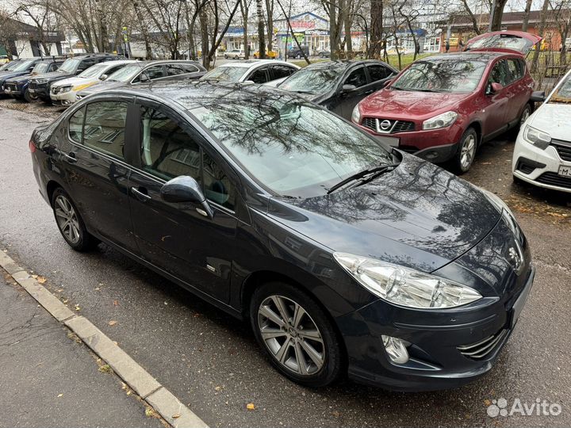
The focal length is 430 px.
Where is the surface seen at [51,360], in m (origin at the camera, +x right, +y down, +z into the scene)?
(-1.55, 0.97, 2.83)

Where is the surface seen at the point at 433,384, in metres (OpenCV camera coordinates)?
(0.74, 0.85, 2.12)

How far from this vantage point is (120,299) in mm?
3535

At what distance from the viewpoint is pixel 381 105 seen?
255 inches

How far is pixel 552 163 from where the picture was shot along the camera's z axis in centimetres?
478

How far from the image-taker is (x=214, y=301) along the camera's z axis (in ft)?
9.45

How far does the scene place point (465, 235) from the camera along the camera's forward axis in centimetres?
240

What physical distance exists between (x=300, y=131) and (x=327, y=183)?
2.00 ft

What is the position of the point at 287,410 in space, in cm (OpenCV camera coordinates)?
(1, 110, 237)

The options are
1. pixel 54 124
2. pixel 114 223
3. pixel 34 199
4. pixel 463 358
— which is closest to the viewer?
pixel 463 358

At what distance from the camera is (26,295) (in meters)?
3.64

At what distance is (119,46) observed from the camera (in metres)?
38.0

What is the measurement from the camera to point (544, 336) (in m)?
2.88

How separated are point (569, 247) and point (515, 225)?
1.80 meters

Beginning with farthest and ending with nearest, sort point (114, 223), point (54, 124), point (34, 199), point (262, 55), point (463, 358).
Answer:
point (262, 55)
point (34, 199)
point (54, 124)
point (114, 223)
point (463, 358)

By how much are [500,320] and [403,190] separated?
986mm

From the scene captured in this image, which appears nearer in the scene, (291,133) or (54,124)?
(291,133)

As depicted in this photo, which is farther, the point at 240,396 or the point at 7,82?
the point at 7,82

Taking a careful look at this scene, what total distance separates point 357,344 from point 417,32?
31410 mm

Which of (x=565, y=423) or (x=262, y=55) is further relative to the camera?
(x=262, y=55)

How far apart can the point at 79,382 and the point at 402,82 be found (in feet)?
21.7

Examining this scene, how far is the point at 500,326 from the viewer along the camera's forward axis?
2.22m

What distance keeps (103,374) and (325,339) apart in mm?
1454
